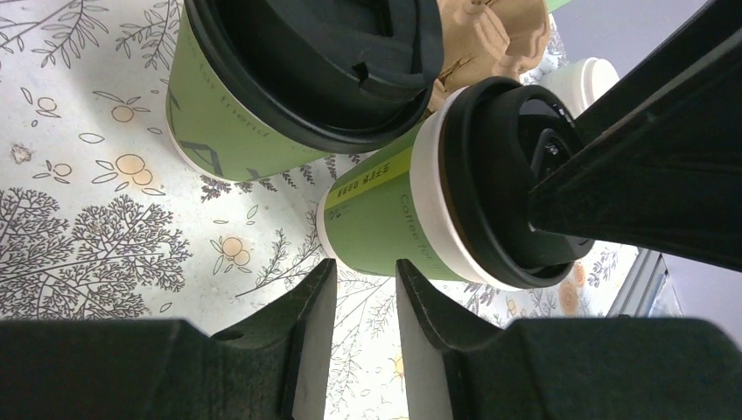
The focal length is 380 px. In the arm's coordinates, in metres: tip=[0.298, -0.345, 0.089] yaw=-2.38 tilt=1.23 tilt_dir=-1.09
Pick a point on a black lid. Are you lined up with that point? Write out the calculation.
Black lid: pixel (328, 65)
Where the gripper would land if lowered straight down: (282, 275)
Offset right in the image ≈ -0.050 m (measured in the arm's xy plane; from this camera angle, the point appears right of the landing spot)
Offset up in the image ≈ 0.039 m
Image right, in the arm's axes = (cos(yaw), sin(yaw)) = (cos(-2.38), sin(-2.38)) = (-0.724, -0.690)
Image up, in the arm's axes = (-sin(yaw), cos(yaw)) = (0.690, -0.724)
Move = offset right × image right + offset up × image up = -0.050 × (-0.724, -0.690) + 0.039 × (0.690, -0.724) = (0.063, 0.006) m
New position = tip + move = (0.298, -0.345) + (0.063, 0.006) = (0.361, -0.339) m
Distance to move = √(0.063² + 0.006²) = 0.063 m
Lined up (within 0.02 m)? 0.063 ≥ 0.02, so no
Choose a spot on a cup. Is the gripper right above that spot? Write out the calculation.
Cup: pixel (426, 206)
Where the gripper would land if lowered straight down: (282, 275)
Offset right in the image ≈ 0.008 m
Offset up in the image ≈ 0.019 m
Image right, in the arm's axes = (cos(yaw), sin(yaw)) = (cos(-2.38), sin(-2.38)) = (-0.724, -0.690)
Image up, in the arm's axes = (-sin(yaw), cos(yaw)) = (0.690, -0.724)
Move = offset right × image right + offset up × image up = 0.008 × (-0.724, -0.690) + 0.019 × (0.690, -0.724) = (0.007, -0.019) m
New position = tip + move = (0.298, -0.345) + (0.007, -0.019) = (0.305, -0.364) m
Distance to move = √(0.007² + (-0.019)²) = 0.02025 m
Lined up (within 0.02 m)? 0.02025 ≥ 0.02, so no
